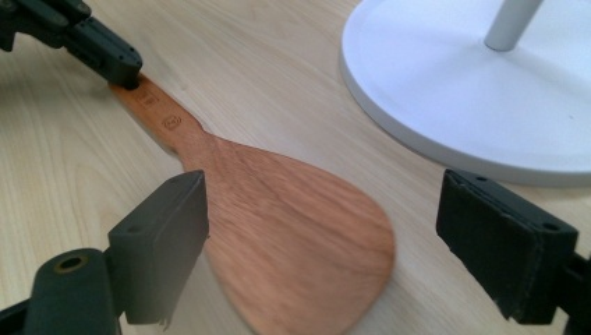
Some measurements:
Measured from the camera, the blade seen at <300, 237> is 12.9 centimeters away.
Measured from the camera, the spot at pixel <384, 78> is 18.9 centimeters away.
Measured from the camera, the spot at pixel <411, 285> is 12.8 centimeters away.
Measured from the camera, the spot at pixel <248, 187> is 15.5 centimeters away.
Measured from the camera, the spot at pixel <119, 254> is 6.2 centimeters away.
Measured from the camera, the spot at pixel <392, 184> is 15.7 centimeters away.
